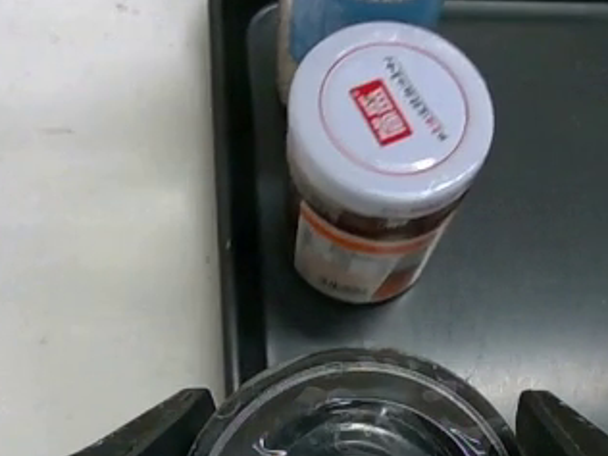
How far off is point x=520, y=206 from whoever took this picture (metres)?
Somewhere near 0.323 meters.
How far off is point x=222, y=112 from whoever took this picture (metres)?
Somewhere near 0.305 meters.
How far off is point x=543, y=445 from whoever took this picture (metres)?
Somewhere near 0.117 meters.
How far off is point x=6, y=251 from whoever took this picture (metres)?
Somewhere near 0.303 meters.
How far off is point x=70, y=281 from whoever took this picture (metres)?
Somewhere near 0.299 meters.
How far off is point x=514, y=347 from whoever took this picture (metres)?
Somewhere near 0.297 meters.
